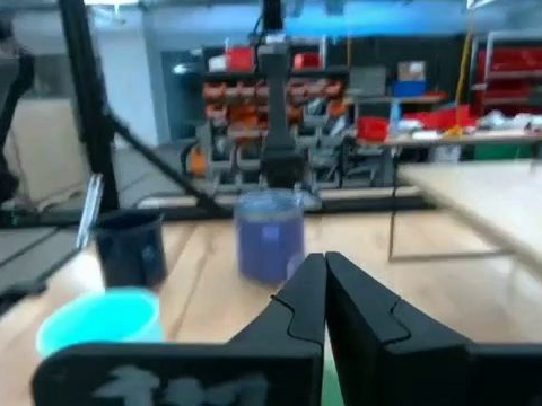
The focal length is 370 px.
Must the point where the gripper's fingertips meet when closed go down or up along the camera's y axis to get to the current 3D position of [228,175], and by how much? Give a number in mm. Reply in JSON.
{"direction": "up", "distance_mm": 197}

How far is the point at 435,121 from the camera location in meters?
2.517

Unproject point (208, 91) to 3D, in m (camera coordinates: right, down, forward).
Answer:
(-0.384, -0.685, 2.267)

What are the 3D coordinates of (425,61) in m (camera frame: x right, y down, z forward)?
(1.907, -1.753, 4.418)

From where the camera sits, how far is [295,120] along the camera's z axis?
2.313 meters

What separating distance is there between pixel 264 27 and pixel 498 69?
4.611m

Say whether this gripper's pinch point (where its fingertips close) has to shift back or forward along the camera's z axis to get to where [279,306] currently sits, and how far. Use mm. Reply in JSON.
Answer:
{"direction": "back", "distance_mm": 39}

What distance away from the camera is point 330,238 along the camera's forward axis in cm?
64.0

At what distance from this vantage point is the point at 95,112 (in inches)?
27.75

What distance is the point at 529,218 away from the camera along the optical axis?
11.36 inches

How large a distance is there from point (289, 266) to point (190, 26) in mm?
4915

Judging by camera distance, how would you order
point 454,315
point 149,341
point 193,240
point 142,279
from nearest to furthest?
point 149,341 → point 454,315 → point 142,279 → point 193,240

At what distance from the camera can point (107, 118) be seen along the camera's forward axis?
27.88 inches

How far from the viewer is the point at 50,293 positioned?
510 millimetres

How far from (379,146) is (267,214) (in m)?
1.963

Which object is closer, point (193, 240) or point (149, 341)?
point (149, 341)

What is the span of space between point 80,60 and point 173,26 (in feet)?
14.990

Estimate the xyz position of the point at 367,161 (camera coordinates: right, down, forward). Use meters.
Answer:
(1.069, -0.455, 3.993)

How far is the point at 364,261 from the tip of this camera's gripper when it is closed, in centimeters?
46.6

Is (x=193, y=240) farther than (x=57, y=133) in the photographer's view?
No

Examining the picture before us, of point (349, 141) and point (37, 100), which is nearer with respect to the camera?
point (349, 141)

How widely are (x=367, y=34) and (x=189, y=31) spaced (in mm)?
2260

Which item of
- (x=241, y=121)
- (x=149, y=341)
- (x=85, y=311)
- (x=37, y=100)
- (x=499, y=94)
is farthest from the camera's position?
(x=499, y=94)

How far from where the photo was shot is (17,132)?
3460 millimetres

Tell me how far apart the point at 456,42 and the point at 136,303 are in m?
5.163

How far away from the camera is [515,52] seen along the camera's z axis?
422.6cm

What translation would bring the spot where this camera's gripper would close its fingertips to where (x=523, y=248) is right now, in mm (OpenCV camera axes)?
(157, 12, 131)
